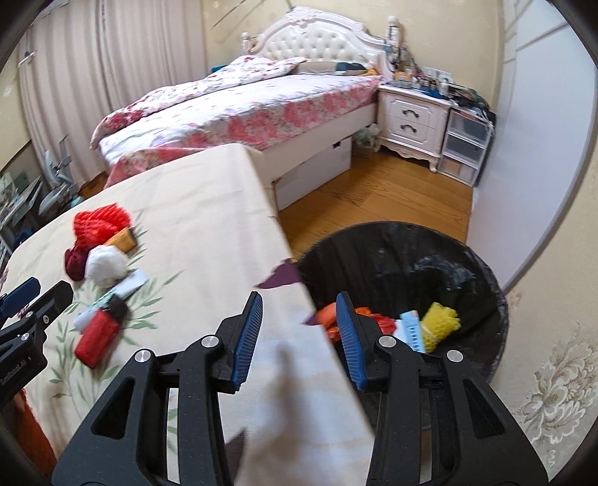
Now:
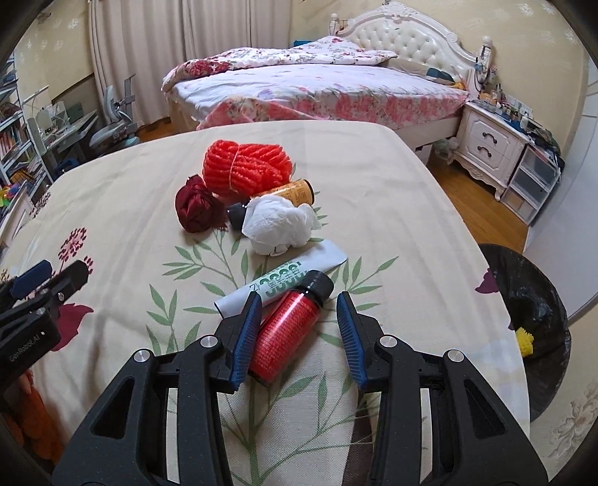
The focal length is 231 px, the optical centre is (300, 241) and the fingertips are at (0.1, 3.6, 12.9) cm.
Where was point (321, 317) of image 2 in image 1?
[125, 326]
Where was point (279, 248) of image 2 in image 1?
[107, 281]
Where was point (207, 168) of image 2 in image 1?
[75, 234]
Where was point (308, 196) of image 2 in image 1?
[128, 238]
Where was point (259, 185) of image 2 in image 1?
[100, 239]
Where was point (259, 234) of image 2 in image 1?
[91, 275]
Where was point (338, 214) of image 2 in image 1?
[154, 245]
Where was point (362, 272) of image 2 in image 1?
[154, 288]
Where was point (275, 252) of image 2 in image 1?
[107, 284]
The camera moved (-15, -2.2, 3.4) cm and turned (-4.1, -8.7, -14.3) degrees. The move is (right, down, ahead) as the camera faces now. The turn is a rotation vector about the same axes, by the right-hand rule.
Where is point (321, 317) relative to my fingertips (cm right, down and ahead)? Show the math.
Same point in image 1: (125, 326)
Lens distortion: too large to triangulate
Depth ≈ 13.6 cm
Right of the camera ≈ 1.3 cm
Down from the camera ≈ 4.7 cm
From the fingertips = (right, down, depth) − fingertips = (1.3, 4.7, 13.6) − (0.1, 3.6, 12.9) = (1.2, 1.1, 0.7) cm
Would closing now pinch that exact spot? maybe
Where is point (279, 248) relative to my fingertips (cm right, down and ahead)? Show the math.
Same point in image 1: (107, 281)
Lens distortion: too large to triangulate
Depth ≈ 15.7 cm
Right of the camera = (x − centre x) × depth / focal length = (279 − 300) × 15.7 / 231 = -1.4 cm
Down from the camera = (y − centre y) × depth / focal length = (248 − 241) × 15.7 / 231 = 0.5 cm
From the fingertips = (right, down, depth) − fingertips = (-1.4, 0.5, 15.7) − (0.1, 3.6, 12.9) = (-1.5, -3.1, 2.8) cm
Would closing now pinch that exact spot? no
